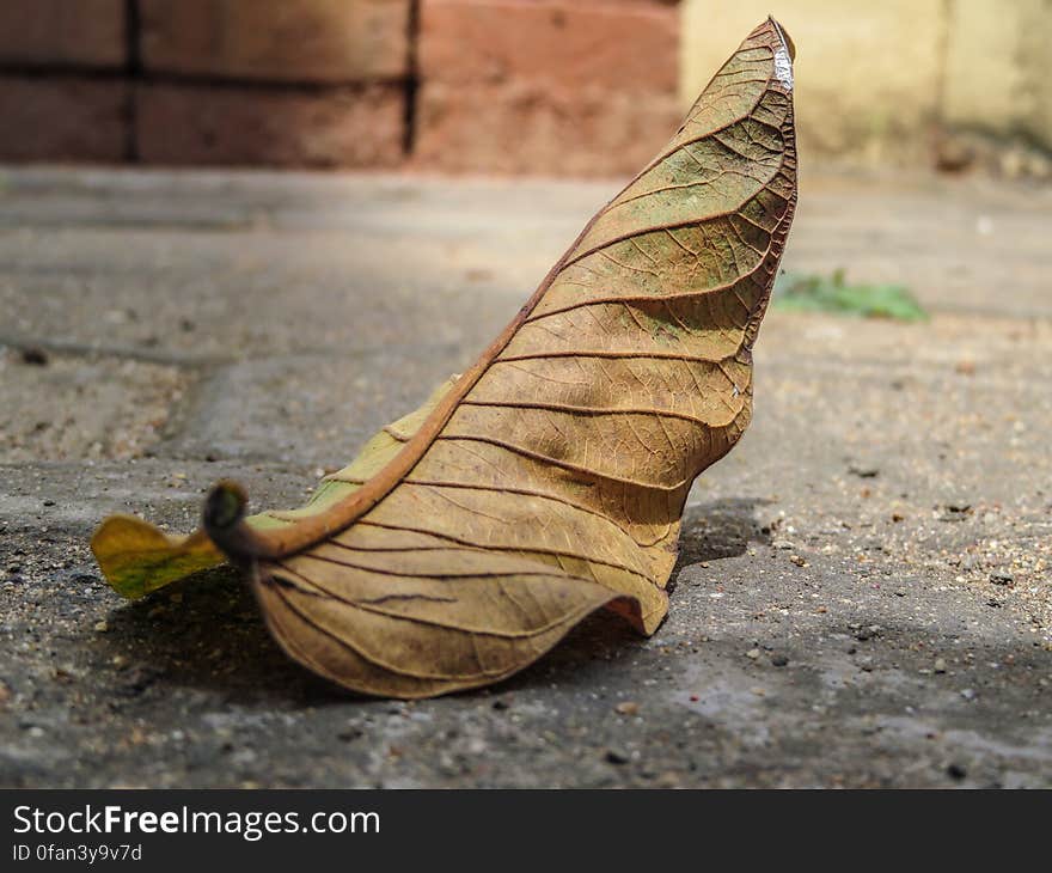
<question>Which one is less deep in the scene, pixel (665,449) or the red brick seen at (270,124)?</question>
<answer>Pixel (665,449), I think.</answer>
<question>If I drew a straight line from the red brick seen at (270,124) to pixel (1044,97), how long would it be?</question>
<answer>Around 28.7 in, point to point.</answer>
<question>Is pixel (1044,97) out past 100 in from the camera? Return a boolean.</question>
<answer>false</answer>
<question>For the log: distance between pixel (731,371) and pixel (80,645)?</question>
<answer>Roughly 7.2 in in a straight line.</answer>
<question>I'd like the distance from the camera to pixel (731,371).</question>
<answer>Roughly 22.2 in from the viewpoint.</answer>
<question>At what distance from the camera does pixel (80,645) appear?</question>
<answer>Close to 20.9 in.</answer>
